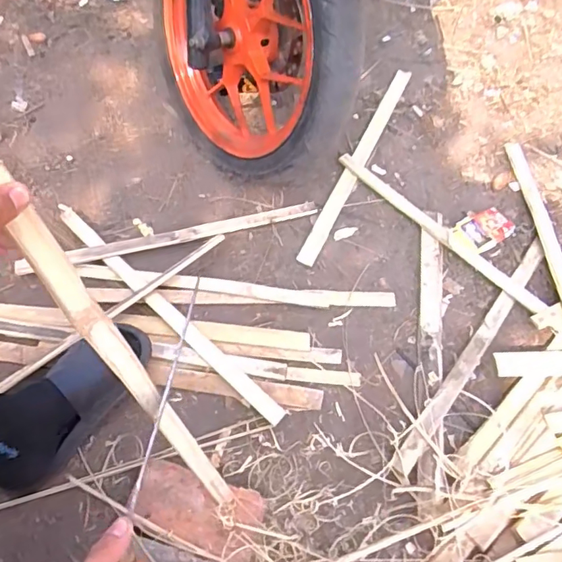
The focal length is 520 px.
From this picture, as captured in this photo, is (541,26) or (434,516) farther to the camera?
(541,26)

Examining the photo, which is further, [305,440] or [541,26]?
[541,26]

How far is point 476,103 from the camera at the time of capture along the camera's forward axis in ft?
3.801

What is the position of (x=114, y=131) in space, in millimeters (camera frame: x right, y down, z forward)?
(-338, -305, 1060)

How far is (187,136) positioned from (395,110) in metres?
0.454

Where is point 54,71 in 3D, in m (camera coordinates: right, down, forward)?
(-0.492, -0.455, 1.131)

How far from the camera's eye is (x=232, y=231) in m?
0.939

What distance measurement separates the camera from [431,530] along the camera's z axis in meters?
0.712

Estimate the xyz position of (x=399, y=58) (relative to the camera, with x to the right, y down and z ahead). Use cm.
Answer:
(28.0, -52.4, 122.8)

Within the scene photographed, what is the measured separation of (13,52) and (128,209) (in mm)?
498

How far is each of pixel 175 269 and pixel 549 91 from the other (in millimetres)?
965

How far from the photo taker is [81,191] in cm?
97.4

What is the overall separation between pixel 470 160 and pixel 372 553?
77.1 cm

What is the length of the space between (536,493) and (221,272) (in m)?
0.580

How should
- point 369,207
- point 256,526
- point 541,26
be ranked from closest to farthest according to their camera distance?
point 256,526 < point 369,207 < point 541,26

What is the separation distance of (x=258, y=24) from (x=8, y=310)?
0.611 metres

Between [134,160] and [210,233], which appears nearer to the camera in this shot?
[210,233]

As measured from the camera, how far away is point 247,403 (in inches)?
30.81

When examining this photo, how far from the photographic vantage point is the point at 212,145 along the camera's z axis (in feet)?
3.234

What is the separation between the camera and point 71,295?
388 mm

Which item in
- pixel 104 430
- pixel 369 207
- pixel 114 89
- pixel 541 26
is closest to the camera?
pixel 104 430

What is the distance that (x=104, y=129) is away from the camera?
3.445 ft

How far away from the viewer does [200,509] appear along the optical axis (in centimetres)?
67.5
